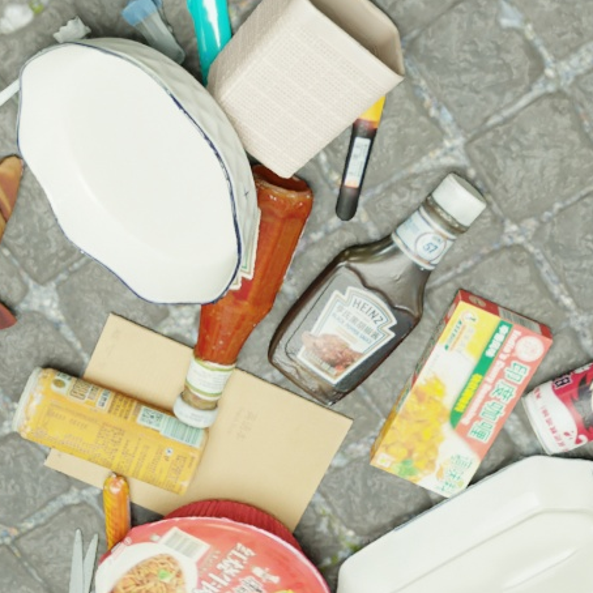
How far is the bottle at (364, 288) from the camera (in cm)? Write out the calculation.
Endpoints: (471, 184), (292, 383)
Real size ≈ 19.8 cm
Apparent size = √((471 − 292)² + (383 − 184)²) = 268 px
Focal length ≈ 1200 px
Distance = focal length × real size / apparent size = 1200 × 19.8 / 268 = 88.7 cm
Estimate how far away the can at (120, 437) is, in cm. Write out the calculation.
Endpoints: (21, 396), (198, 463)
Real size ≈ 14.8 cm
Apparent size = √((198 − 21)² + (463 − 396)²) = 189 px
Distance = focal length × real size / apparent size = 1200 × 14.8 / 189 = 94.0 cm
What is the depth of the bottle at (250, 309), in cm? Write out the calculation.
Endpoints: (286, 177), (193, 426)
Real size ≈ 19.9 cm
Apparent size = √((286 − 193)² + (426 − 177)²) = 266 px
Distance = focal length × real size / apparent size = 1200 × 19.9 / 266 = 89.8 cm
